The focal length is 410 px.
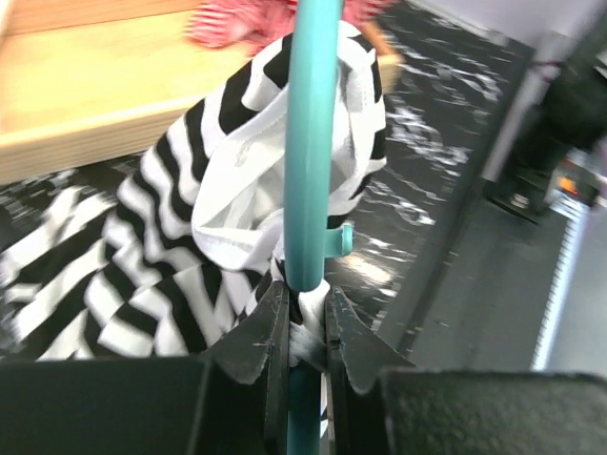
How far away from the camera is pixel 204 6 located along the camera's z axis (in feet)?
1.799

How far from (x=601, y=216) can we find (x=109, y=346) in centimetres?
56.5

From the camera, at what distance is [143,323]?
0.313 m

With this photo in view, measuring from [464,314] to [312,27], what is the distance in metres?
0.380

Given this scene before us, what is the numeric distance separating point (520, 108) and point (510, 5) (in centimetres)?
21.7

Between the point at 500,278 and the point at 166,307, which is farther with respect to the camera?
the point at 500,278

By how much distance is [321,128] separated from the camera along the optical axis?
4.12 inches

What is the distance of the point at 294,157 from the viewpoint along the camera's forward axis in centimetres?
10.7

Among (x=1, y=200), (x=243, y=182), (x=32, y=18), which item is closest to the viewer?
(x=243, y=182)

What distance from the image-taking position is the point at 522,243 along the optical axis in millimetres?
466

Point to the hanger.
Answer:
(312, 141)

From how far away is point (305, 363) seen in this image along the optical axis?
0.122 meters

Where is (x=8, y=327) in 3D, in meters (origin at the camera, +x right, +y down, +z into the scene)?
(-0.257, 0.087, 0.360)

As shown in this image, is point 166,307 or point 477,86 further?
point 477,86

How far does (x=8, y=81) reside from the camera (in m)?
0.483

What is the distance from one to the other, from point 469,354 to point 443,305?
5.4 cm

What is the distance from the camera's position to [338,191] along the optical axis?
0.148m

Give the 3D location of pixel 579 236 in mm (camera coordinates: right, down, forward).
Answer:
(333, 11, 481)
